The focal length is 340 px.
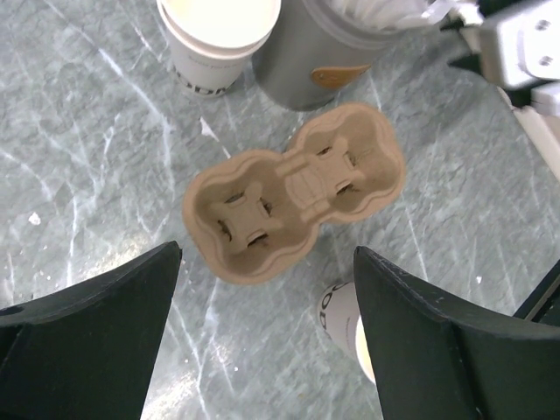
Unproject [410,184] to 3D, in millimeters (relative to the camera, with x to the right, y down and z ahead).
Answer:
(163, -35, 422)

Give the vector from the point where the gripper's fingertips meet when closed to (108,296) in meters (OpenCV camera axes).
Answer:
(-0.039, 0.004, -0.060)

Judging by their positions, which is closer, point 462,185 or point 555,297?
point 462,185

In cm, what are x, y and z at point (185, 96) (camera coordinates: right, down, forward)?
(-9.6, -11.9, 35.1)

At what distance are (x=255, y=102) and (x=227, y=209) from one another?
0.128 m

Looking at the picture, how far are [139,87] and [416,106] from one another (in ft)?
1.077

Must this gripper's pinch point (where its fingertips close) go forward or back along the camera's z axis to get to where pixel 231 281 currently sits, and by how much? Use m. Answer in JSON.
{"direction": "forward", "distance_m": 0.134}

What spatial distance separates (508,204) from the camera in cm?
46.7

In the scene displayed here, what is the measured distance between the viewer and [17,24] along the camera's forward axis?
12.25 inches

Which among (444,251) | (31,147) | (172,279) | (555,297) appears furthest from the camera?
(555,297)

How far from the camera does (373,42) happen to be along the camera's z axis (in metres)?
0.253

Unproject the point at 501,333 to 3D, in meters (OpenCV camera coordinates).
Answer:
(0.035, 0.019, 0.054)

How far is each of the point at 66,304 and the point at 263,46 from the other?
30.3 centimetres

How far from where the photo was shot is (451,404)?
0.229 ft

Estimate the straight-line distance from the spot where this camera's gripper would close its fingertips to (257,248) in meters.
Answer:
0.169

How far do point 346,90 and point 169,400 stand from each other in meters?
0.382

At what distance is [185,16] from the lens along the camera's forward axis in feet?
0.762

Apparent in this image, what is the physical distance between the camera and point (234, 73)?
298 millimetres

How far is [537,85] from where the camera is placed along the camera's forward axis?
0.203 metres

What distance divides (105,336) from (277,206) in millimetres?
242

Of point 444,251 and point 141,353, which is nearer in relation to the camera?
point 141,353

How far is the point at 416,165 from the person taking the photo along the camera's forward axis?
1.402 ft

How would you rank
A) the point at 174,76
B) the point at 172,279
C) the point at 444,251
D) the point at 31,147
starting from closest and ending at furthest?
the point at 172,279, the point at 31,147, the point at 174,76, the point at 444,251

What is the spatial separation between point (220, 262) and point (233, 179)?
0.070 meters

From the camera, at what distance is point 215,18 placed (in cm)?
23.8

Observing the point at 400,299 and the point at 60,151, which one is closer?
the point at 400,299

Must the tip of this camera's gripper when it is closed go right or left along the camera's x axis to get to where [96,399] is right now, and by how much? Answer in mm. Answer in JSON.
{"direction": "left", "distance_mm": 40}
